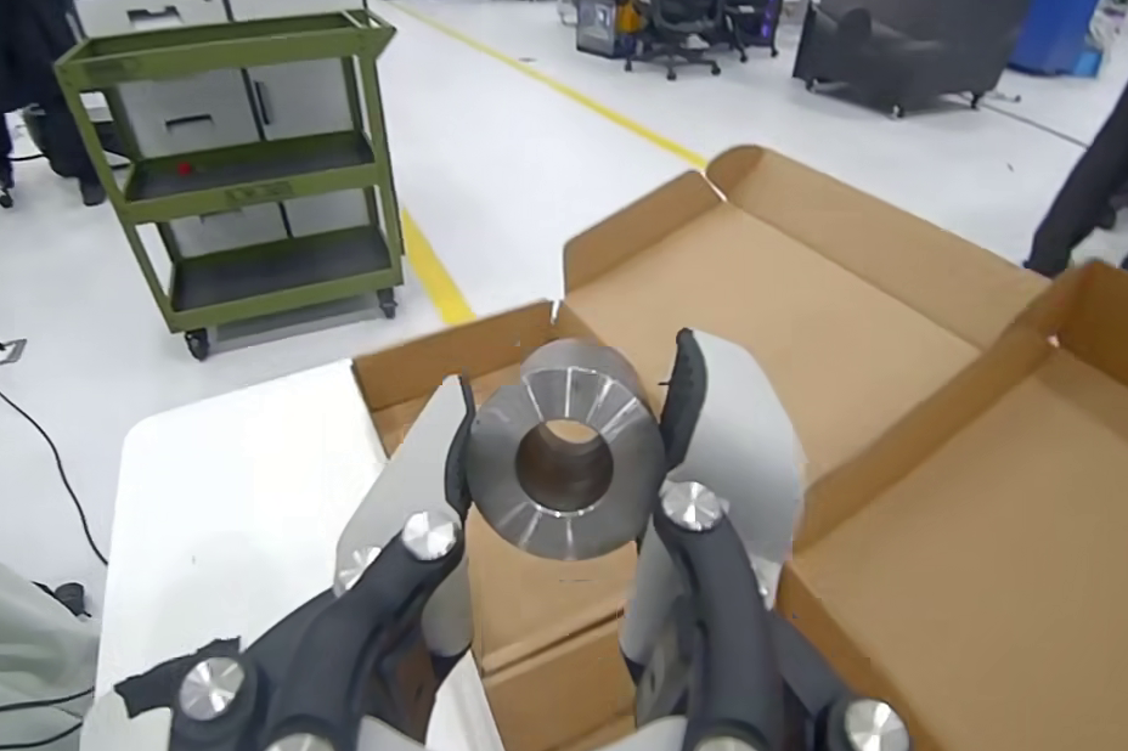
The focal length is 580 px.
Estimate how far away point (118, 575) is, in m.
0.45
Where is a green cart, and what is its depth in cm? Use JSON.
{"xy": [270, 277], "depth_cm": 165.9}
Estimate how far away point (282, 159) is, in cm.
152.8
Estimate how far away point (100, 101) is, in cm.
148.8
